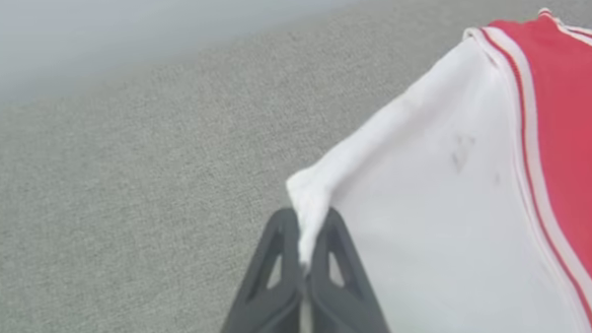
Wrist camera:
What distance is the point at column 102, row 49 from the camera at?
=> 501 mm.
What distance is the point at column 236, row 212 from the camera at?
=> 279 mm.
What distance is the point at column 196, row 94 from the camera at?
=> 348 mm.
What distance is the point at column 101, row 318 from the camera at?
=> 249 mm.
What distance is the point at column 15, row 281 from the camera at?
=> 268 mm.
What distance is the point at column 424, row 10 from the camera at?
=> 379 mm.
